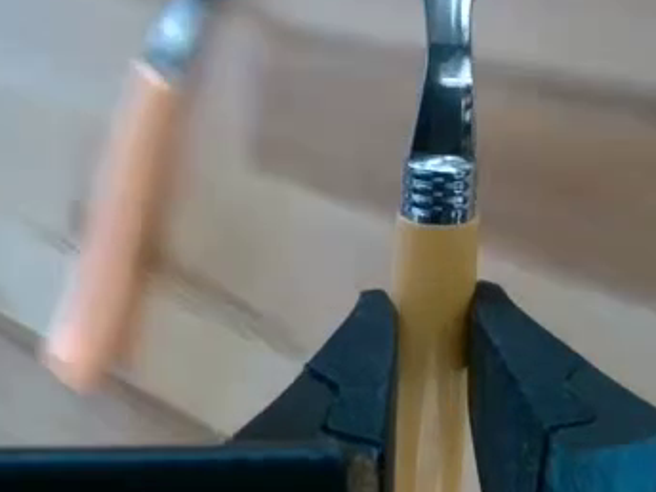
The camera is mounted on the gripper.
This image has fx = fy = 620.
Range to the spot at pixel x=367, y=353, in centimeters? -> 7.9
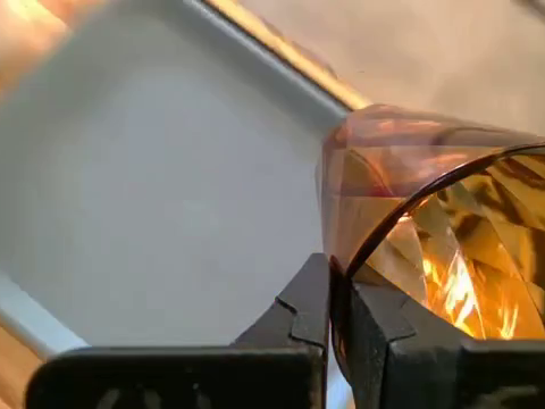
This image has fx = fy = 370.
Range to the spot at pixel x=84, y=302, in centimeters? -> 36.6
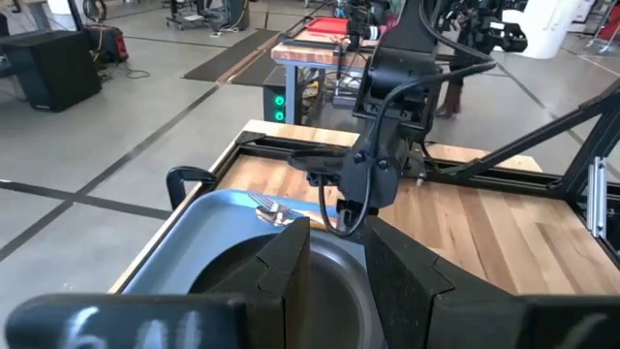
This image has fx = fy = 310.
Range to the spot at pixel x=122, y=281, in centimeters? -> 43.1
